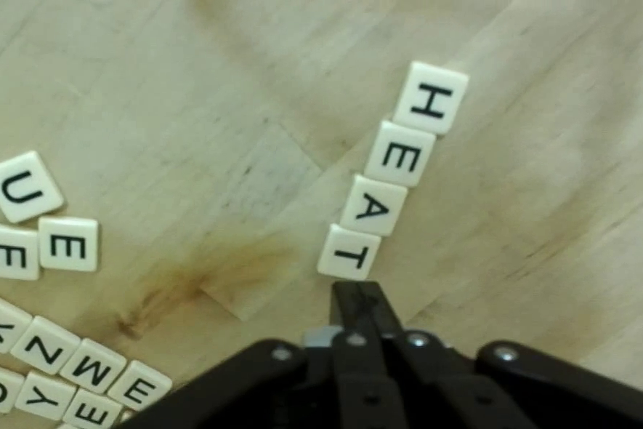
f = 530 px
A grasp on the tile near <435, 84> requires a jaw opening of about 0.02 meters.
